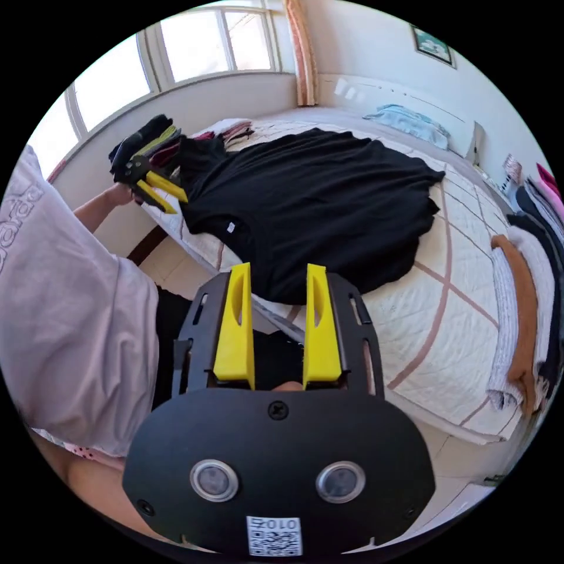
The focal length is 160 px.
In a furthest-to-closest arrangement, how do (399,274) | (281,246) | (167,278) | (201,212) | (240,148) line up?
(167,278) > (240,148) > (201,212) > (281,246) > (399,274)

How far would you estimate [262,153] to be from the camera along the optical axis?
1.432 feet

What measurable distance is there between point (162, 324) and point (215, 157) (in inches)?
21.29

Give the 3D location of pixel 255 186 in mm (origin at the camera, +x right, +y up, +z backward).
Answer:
(-64, 237, -342)

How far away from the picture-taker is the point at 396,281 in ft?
0.689

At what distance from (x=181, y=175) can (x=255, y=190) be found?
32.7cm

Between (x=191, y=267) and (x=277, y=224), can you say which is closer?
(x=277, y=224)

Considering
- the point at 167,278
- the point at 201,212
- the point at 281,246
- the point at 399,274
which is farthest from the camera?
the point at 167,278

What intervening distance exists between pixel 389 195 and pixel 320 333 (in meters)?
0.380

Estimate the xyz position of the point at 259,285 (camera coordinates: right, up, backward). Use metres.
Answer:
(-0.039, 0.003, -0.272)

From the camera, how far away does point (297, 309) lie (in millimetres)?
264

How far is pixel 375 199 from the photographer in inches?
11.16

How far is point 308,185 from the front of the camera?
324 millimetres

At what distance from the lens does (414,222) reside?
24.2 centimetres

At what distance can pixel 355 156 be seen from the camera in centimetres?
39.6

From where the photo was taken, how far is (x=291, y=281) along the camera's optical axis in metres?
0.250

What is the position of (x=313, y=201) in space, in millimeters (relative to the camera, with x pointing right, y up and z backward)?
(61, 172, -299)

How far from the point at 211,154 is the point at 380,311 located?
2.178 ft

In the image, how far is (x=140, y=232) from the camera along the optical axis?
113.3cm

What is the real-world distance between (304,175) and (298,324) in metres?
0.343

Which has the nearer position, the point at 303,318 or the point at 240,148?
the point at 303,318

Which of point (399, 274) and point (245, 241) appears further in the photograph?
point (245, 241)
